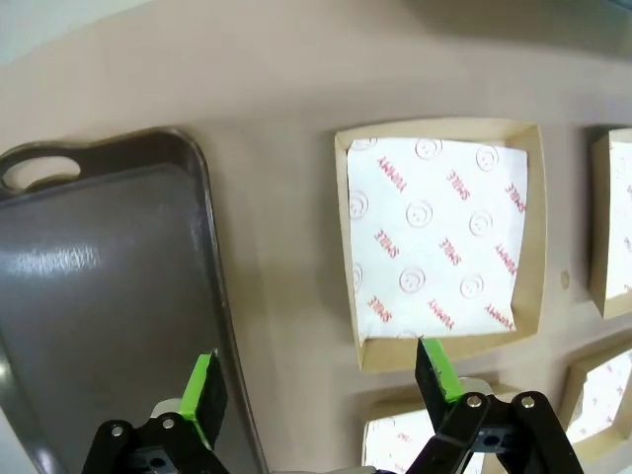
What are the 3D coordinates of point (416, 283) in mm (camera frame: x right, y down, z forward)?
(68, 28, 232)

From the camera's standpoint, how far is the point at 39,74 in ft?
0.657

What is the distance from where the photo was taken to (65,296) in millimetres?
232

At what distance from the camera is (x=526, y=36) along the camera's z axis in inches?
7.86

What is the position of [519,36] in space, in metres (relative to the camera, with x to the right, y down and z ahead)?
(0.150, -0.151, 0.200)

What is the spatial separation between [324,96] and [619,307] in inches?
11.69

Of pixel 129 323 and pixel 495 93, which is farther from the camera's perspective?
pixel 129 323

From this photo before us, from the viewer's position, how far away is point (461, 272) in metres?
0.231

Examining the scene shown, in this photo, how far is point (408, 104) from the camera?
0.691 feet

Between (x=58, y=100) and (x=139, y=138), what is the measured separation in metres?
0.100

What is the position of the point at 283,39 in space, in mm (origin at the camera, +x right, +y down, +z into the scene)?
(-20, -128, 203)

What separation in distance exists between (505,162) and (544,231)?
0.179 ft

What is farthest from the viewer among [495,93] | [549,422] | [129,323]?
[129,323]

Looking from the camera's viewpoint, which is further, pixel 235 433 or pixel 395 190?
pixel 235 433

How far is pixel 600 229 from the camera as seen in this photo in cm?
21.1

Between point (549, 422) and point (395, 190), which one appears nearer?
point (549, 422)

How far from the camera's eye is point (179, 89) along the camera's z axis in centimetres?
20.7

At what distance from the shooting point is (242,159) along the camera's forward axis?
21.6 cm

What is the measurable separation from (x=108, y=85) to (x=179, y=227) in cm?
11.7

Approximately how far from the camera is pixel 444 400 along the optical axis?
9.8 cm

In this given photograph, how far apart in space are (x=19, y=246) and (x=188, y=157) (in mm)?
179

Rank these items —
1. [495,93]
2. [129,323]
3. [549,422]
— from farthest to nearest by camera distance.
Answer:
1. [129,323]
2. [495,93]
3. [549,422]

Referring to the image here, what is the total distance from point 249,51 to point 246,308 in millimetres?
169
